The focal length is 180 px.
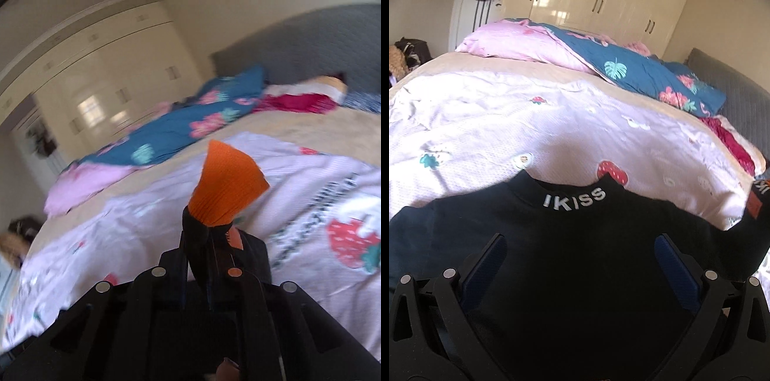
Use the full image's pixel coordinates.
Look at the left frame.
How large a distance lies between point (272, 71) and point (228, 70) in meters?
0.608

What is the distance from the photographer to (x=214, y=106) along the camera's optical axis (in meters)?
0.901

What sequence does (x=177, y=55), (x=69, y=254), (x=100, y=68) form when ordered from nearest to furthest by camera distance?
(x=69, y=254) < (x=100, y=68) < (x=177, y=55)

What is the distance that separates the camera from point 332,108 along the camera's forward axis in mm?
541

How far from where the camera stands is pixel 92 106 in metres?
2.049

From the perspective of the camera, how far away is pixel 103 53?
1777 millimetres

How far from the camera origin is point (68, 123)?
1983mm

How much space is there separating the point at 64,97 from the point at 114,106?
0.811m

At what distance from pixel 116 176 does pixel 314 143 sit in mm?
971

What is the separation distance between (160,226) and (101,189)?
2.534 ft

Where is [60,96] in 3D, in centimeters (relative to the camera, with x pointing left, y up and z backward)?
(185.2, 133.8, -178.5)

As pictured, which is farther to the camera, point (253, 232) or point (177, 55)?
point (177, 55)

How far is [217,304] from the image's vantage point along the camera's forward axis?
0.062m

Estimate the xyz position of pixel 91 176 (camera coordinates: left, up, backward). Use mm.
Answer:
(618, 89, -994)

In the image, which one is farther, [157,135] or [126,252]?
[157,135]

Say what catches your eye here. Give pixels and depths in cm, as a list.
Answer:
- quilt (329,191): 25.2 cm

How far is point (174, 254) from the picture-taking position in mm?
96

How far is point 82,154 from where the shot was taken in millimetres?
2228
